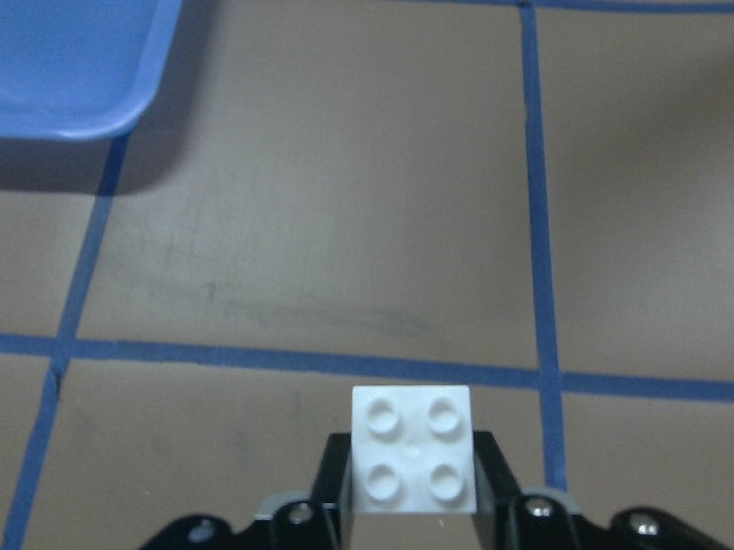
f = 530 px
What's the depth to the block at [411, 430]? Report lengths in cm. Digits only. 14.8
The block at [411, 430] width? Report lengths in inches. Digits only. 1.3
